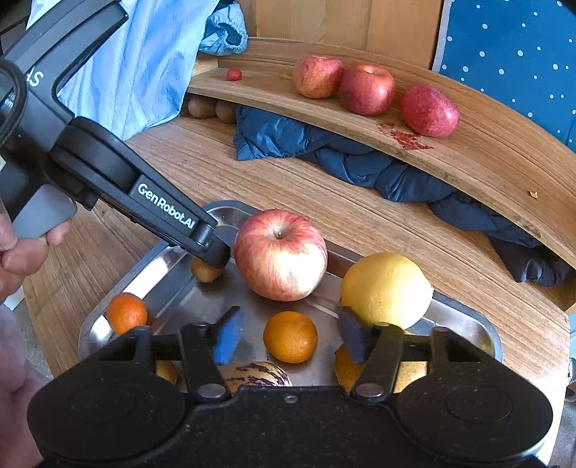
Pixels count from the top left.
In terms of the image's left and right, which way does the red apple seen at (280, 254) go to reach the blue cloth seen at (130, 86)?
Left

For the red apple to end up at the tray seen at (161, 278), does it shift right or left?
Left

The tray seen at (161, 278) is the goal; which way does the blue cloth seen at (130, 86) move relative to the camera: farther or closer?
Closer

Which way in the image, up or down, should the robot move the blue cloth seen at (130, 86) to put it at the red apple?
Down

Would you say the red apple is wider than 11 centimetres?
No

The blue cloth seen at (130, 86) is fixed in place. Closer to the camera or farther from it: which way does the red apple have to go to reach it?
Farther

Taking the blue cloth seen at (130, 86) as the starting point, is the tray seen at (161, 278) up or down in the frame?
Down

